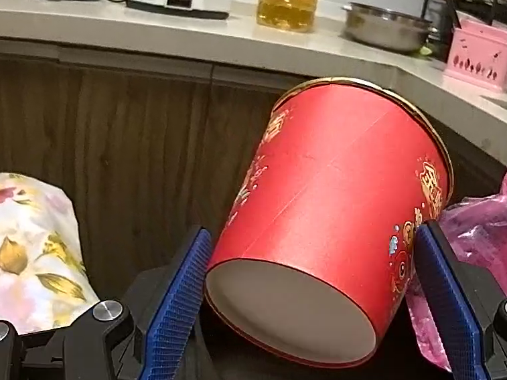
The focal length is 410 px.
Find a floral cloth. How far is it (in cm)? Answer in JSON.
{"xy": [9, 270], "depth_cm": 25.9}
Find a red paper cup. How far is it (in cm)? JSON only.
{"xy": [310, 267], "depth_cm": 9.2}
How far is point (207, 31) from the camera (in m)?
0.68
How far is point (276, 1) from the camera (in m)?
1.03
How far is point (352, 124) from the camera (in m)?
0.13
